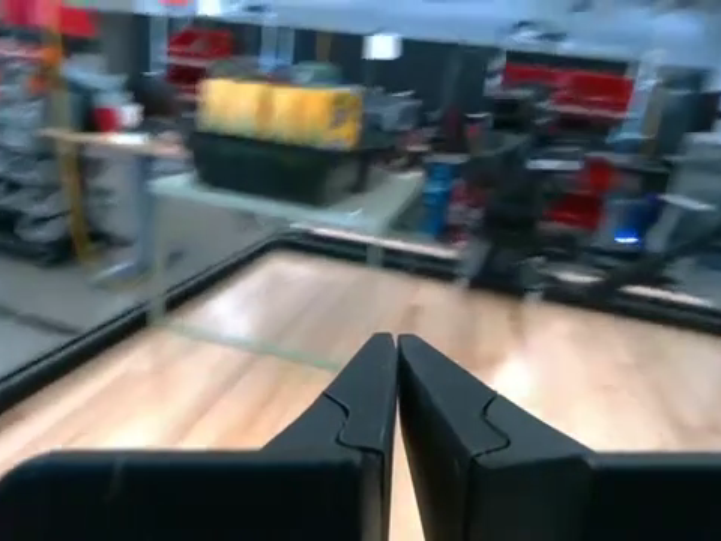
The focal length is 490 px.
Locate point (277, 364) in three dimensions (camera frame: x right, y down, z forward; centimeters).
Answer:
(-8.1, 9.1, 46.8)

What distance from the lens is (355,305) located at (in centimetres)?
62.9

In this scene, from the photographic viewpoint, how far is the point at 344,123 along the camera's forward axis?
46.1 centimetres

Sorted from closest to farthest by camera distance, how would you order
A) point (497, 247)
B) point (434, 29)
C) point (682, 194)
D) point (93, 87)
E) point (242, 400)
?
1. point (242, 400)
2. point (497, 247)
3. point (93, 87)
4. point (682, 194)
5. point (434, 29)

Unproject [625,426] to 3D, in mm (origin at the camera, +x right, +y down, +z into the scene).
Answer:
(241, 142, 441)

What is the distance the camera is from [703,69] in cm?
370.7

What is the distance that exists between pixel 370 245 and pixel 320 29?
393.6cm

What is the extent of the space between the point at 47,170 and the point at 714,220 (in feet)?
9.76

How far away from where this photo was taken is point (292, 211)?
0.44m

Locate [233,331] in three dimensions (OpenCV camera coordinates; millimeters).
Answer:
(-136, 65, 520)

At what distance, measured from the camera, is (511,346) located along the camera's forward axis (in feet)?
1.88

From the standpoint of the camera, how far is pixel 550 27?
3948mm

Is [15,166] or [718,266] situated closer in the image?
[15,166]

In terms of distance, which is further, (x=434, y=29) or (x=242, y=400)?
(x=434, y=29)

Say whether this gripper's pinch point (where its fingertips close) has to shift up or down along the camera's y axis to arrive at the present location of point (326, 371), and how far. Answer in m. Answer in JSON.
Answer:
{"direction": "down", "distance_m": 0.077}

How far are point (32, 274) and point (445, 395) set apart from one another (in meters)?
3.09

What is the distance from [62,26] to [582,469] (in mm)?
3404

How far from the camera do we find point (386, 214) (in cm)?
45.3

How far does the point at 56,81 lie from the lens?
7.648ft

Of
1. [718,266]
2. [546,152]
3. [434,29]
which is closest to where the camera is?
[546,152]

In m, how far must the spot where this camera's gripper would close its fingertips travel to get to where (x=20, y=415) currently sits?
0.37

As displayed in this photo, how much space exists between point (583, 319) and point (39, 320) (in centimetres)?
228.2

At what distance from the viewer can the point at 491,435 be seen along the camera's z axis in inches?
2.46

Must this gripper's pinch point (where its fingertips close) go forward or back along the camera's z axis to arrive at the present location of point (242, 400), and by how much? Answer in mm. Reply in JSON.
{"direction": "forward", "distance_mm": 298}

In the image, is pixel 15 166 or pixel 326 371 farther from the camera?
pixel 15 166

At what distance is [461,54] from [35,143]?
303.7cm

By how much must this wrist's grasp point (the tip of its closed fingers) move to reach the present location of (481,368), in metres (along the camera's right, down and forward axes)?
(0.118, 0.083, 0.403)
